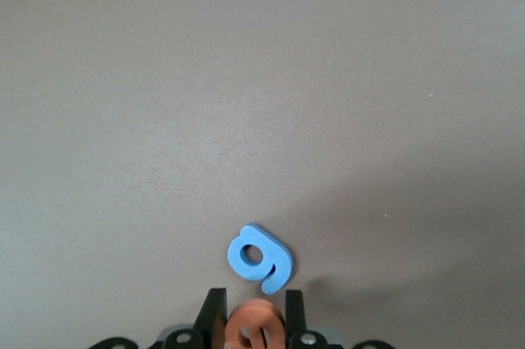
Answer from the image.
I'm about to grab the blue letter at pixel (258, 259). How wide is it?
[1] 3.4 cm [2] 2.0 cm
1
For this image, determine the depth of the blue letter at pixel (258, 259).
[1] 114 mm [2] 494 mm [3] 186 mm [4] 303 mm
3
